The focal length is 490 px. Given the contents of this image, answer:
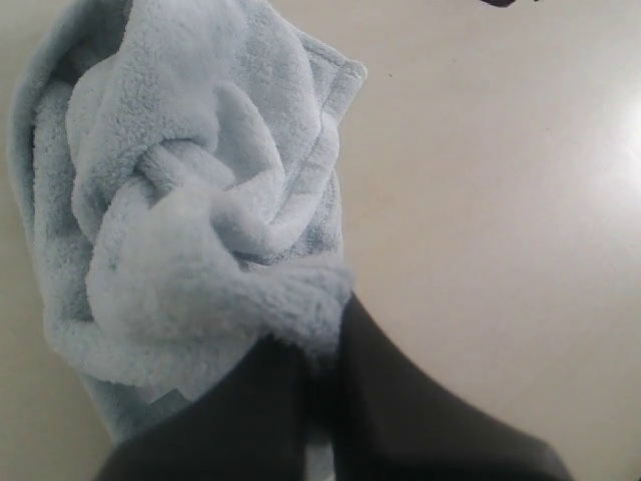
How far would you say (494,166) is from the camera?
416 millimetres

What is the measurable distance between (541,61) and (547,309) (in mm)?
260

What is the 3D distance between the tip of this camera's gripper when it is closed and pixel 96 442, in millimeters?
202

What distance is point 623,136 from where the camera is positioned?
47.3 cm

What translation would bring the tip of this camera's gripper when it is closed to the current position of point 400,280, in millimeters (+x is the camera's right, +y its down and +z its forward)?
(55, 11, 227)

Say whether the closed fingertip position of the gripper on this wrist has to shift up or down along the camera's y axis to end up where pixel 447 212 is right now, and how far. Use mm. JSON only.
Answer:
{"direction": "up", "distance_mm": 36}

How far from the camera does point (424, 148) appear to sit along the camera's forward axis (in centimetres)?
40.6

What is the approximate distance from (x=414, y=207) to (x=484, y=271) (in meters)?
0.07

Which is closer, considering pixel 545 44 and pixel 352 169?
pixel 352 169

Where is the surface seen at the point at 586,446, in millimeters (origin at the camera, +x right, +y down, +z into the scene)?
(173, 148, 324)

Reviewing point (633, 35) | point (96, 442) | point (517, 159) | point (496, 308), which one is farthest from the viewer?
point (633, 35)

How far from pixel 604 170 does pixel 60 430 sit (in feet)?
1.50

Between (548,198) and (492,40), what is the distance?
0.579 ft

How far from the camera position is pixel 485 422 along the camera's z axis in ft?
0.21

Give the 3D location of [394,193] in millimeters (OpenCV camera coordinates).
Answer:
(57, -19, 379)

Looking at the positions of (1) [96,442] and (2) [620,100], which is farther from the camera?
(2) [620,100]

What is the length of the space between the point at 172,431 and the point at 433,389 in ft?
0.12

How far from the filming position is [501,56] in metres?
0.48

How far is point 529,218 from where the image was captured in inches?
15.73

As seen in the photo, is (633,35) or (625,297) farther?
(633,35)

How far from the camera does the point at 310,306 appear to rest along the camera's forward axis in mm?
105

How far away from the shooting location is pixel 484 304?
35.4 cm

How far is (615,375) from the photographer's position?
0.35m

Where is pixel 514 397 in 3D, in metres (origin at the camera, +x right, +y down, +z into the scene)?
(0.128, 0.117, 0.327)

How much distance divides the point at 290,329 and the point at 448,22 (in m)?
0.46

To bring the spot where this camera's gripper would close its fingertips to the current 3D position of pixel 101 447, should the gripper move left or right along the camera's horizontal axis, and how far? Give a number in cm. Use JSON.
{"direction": "left", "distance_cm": 11.5}

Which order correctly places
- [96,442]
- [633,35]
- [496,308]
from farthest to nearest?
[633,35]
[496,308]
[96,442]
